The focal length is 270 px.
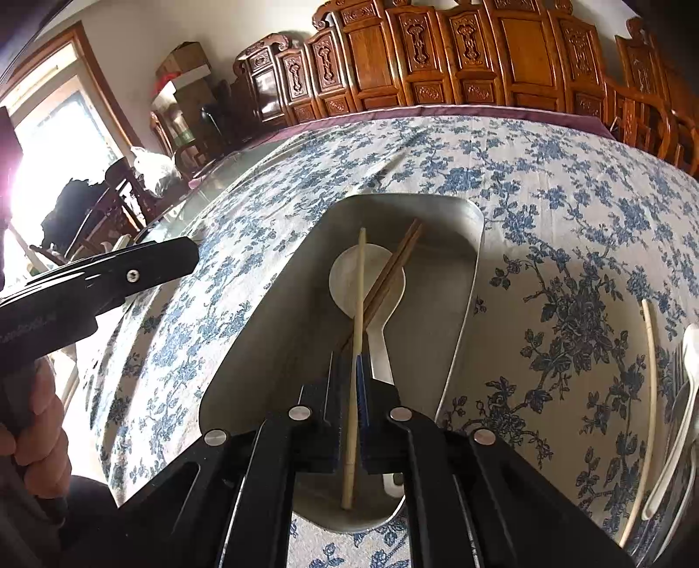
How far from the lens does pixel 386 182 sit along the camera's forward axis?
1.030 feet

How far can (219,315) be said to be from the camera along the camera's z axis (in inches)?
10.13

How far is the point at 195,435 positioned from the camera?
6.88 inches

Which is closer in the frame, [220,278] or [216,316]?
[216,316]

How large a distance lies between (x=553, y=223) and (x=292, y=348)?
0.259 m

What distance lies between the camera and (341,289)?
7.36 inches

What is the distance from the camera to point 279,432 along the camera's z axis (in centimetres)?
7.0

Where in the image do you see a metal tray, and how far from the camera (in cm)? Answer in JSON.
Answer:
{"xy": [463, 280], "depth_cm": 19.0}

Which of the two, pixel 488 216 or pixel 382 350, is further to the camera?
pixel 488 216

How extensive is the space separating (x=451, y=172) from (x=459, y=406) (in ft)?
0.890

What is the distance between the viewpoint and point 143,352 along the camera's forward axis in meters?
0.265

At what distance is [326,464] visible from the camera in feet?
0.221

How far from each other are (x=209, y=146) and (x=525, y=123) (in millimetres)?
1697

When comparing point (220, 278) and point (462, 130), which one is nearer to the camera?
point (220, 278)

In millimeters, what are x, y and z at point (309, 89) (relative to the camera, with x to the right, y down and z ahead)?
(-208, -1094, 1118)

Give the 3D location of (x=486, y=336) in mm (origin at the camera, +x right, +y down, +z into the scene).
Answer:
(91, 27, 159)

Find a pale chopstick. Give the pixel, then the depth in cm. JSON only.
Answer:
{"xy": [359, 306], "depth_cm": 16.9}

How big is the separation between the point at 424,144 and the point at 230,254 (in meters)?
0.334

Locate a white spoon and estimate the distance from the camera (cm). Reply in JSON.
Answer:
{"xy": [350, 280], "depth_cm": 18.8}

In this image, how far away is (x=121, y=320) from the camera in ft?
1.134
